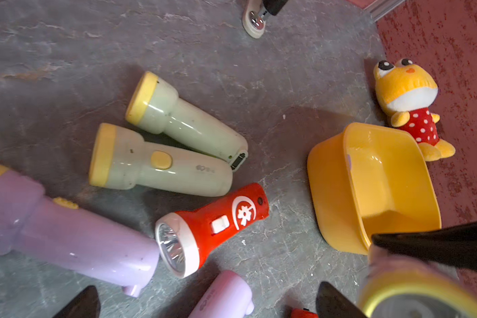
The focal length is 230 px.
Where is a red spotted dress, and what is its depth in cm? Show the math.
Location: (421, 127)
Edge pixels: (409, 115), (438, 138)
Size in the image = sqrt((438 - 409)**2 + (138 - 115)**2) = 37 px
True size ~ 7.5 cm
Depth = focal length * true size / size in the image = 230 * 7.5 / 37 = 46.6 cm
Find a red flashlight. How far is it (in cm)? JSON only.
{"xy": [191, 233], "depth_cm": 17.1}
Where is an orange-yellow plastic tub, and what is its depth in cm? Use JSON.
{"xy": [371, 189], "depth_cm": 40.2}
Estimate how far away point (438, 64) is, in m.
0.554
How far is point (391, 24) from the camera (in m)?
0.625
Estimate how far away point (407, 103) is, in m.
0.447
